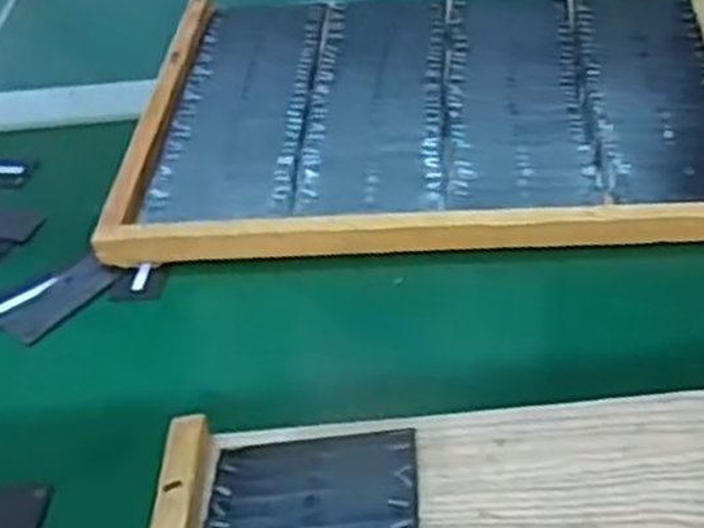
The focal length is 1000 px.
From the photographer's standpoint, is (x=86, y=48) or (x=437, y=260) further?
(x=86, y=48)

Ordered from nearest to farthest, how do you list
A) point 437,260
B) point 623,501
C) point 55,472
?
point 623,501
point 55,472
point 437,260

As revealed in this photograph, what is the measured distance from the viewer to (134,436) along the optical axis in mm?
534

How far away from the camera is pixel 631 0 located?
75.5cm

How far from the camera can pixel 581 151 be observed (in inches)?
24.64

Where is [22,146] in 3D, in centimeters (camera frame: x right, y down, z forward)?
(-22.9, -8.4, 73.3)

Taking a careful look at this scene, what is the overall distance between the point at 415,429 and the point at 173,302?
0.189 m

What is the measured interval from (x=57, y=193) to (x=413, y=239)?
253 mm

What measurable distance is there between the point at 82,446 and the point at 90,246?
138 mm

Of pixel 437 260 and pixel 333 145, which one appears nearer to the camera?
pixel 437 260

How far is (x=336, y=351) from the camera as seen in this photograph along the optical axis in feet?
1.903

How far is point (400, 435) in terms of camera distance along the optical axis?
0.480m

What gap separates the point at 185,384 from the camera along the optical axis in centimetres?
56.1

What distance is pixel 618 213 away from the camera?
22.52 inches

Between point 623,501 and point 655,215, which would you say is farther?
point 655,215

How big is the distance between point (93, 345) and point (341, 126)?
0.214m

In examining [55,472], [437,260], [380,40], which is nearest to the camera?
[55,472]

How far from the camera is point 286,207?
62.8 centimetres

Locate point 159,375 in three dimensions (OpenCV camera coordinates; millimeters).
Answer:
(-103, 60, 566)

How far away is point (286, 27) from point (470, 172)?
24.7cm

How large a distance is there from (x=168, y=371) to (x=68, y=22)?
21.22 inches

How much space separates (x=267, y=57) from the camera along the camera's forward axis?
0.753 meters

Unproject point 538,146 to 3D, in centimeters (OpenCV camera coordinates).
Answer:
(12.0, -7.6, 63.6)
